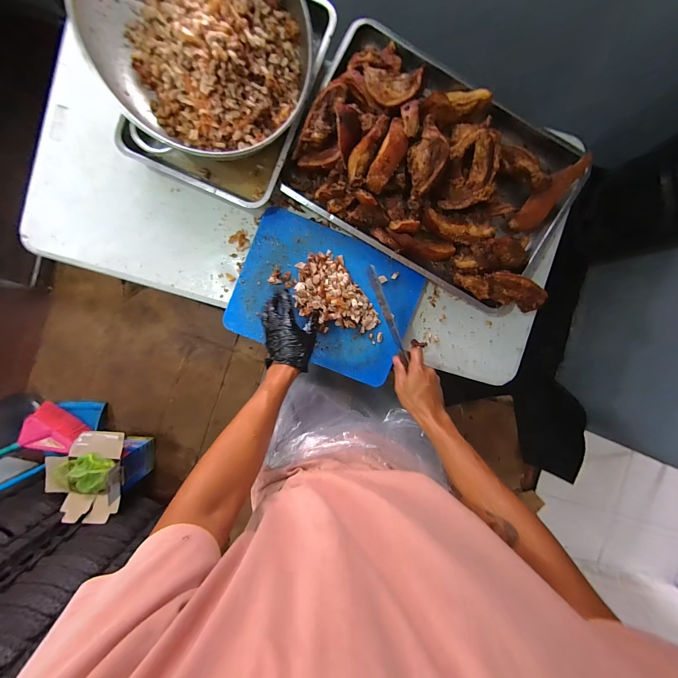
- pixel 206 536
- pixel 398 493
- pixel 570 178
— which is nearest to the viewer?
pixel 206 536

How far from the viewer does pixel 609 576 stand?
134.5 cm

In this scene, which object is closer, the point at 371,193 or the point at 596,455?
the point at 371,193

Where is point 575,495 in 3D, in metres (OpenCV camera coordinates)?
(1.032, 0.685, 1.315)

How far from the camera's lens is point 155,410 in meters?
1.397

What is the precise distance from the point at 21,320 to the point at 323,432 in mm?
1738

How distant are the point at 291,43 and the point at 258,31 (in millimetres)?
68

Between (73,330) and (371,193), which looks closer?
(371,193)

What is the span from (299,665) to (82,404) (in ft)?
5.516

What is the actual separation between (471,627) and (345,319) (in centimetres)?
53.0

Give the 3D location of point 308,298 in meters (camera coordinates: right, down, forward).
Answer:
(-0.067, -0.090, 0.669)

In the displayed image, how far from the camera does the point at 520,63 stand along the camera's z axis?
1099 mm

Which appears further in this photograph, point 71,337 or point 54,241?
point 71,337

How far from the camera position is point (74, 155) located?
66.7cm

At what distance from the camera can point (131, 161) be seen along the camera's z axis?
0.671m

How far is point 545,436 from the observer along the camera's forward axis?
4.310 feet

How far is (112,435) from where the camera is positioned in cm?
124.0

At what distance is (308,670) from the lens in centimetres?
17.6

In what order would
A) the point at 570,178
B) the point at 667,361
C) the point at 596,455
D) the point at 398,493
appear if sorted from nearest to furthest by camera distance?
the point at 398,493
the point at 570,178
the point at 667,361
the point at 596,455

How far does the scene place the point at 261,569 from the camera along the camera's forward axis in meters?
0.259

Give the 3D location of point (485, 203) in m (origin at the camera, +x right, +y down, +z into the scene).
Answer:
(0.303, -0.281, 0.624)

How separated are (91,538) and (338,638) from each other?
53.81 inches

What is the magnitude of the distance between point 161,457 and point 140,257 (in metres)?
1.100
